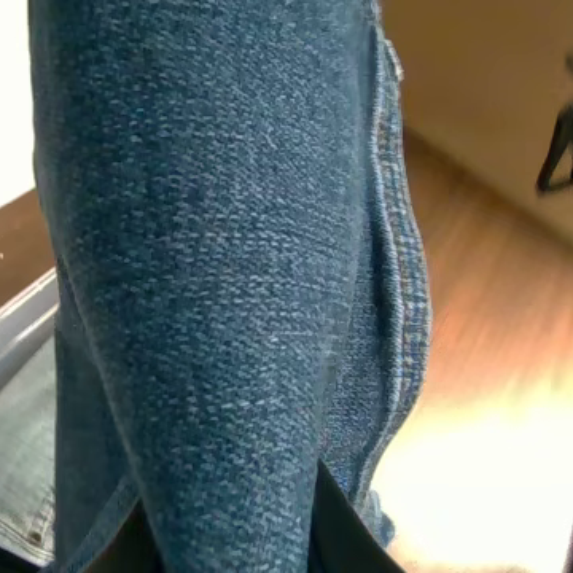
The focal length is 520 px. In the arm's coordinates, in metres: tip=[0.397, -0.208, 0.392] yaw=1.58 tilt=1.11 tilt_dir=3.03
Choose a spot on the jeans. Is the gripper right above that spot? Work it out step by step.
Jeans: at (242, 333)
Spot straight below the gripper: (240, 470)
Error right in the picture ≈ -0.009 m
Error up in the picture ≈ 0.007 m
Picture right, in the arm's axes = (cos(yaw), sin(yaw)) = (cos(1.58), sin(1.58)) = (-0.009, 1.000)
Picture up, in the arm's axes = (-sin(yaw), cos(yaw)) = (-1.000, -0.009)
Move = error right × picture right + error up × picture up = -0.009 × (-0.009, 1.000) + 0.007 × (-1.000, -0.009) = (-0.007, -0.009) m
New position = tip + move = (0.397, -0.208) + (-0.007, -0.009) = (0.390, -0.217) m
Length of the move = √((-0.007)² + (-0.009)²) = 0.011 m
Lined up (within 0.02 m)? 0.011 < 0.02, so yes
